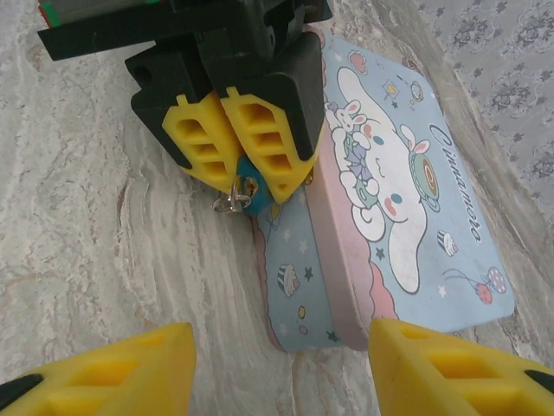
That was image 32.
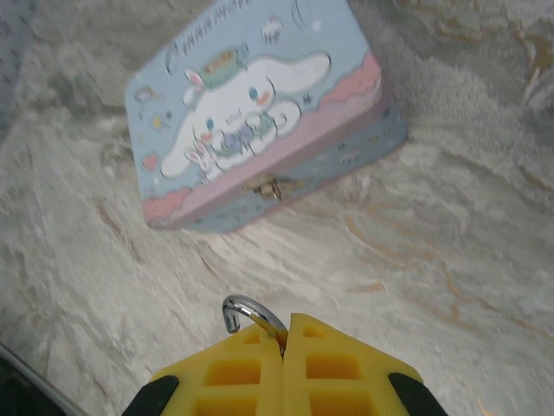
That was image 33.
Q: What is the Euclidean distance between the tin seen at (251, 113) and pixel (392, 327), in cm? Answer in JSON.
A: {"result_cm": 16}
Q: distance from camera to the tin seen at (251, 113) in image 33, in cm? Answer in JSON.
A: {"result_cm": 19}
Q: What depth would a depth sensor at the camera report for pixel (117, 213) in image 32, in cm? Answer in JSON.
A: {"result_cm": 17}
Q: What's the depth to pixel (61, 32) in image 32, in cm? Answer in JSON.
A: {"result_cm": 10}
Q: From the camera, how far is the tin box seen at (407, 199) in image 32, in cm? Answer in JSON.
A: {"result_cm": 18}
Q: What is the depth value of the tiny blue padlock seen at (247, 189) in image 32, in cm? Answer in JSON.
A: {"result_cm": 15}
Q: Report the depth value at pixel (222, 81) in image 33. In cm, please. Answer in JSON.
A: {"result_cm": 21}
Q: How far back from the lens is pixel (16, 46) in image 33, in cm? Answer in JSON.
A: {"result_cm": 62}
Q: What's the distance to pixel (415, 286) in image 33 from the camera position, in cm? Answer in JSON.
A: {"result_cm": 21}
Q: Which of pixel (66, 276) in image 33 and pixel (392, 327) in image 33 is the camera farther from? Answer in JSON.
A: {"result": "pixel (66, 276) in image 33"}
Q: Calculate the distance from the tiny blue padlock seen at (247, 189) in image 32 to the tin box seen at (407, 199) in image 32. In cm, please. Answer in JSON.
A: {"result_cm": 9}
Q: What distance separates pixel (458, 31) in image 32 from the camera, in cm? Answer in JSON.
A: {"result_cm": 52}
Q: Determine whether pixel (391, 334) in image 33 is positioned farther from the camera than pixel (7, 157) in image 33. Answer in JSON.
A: {"result": false}
